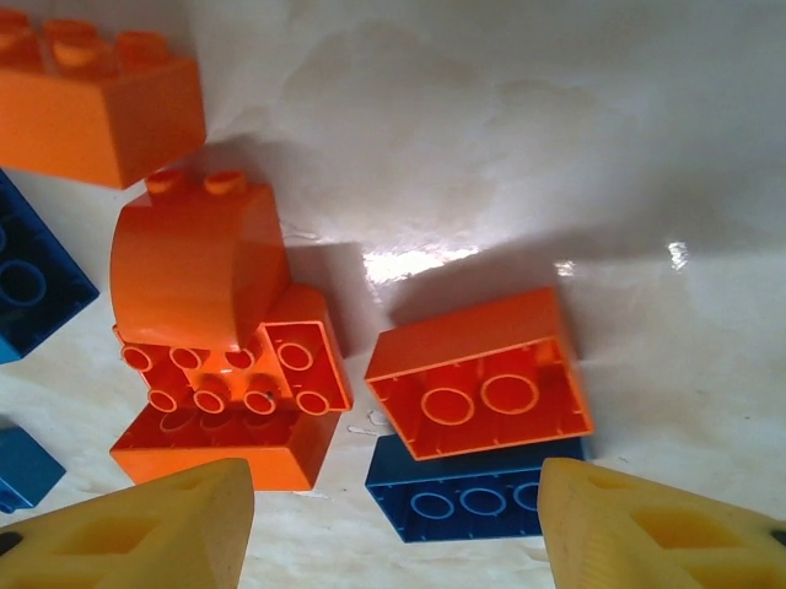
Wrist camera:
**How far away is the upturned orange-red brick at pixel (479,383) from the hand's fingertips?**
3cm.

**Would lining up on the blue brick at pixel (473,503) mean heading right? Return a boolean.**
True

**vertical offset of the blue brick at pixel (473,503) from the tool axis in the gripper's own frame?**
Down: 4cm.

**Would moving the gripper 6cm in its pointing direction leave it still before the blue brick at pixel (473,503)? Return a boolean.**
False

